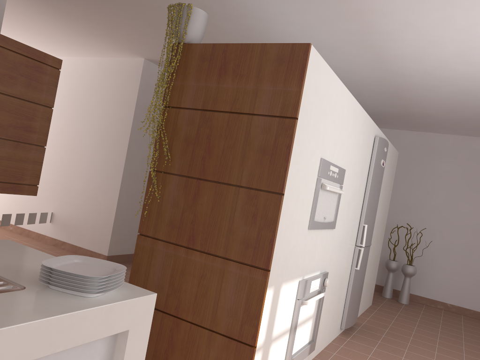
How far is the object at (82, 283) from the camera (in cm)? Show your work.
Opposite edges: (39, 280), (123, 281)
True span ≈ 26.5 cm
Span in pixels = √((123 − 39)² + (281 − 280)²) = 84 px
Focal length ≈ 420 px
Distance = focal length × true span ÷ span in pixels = 420 × 26.5 ÷ 84 = 132.5 cm
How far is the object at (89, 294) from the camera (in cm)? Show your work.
Opposite edges: (47, 285), (123, 284)
True span ≈ 23.7 cm
Span in pixels = √((123 − 47)² + (285 − 284)²) = 76 px
Distance = focal length × true span ÷ span in pixels = 420 × 23.7 ÷ 76 = 131.0 cm
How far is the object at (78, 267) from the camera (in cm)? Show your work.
Opposite edges: (44, 260), (120, 272)
True span ≈ 24.2 cm
Span in pixels = √((120 − 44)² + (272 − 260)²) = 77 px
Distance = focal length × true span ÷ span in pixels = 420 × 24.2 ÷ 77 = 132.0 cm
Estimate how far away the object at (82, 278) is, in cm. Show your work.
Opposite edges: (40, 273), (123, 278)
True span ≈ 26.3 cm
Span in pixels = √((123 − 40)² + (278 − 273)²) = 83 px
Distance = focal length × true span ÷ span in pixels = 420 × 26.3 ÷ 83 = 133.1 cm
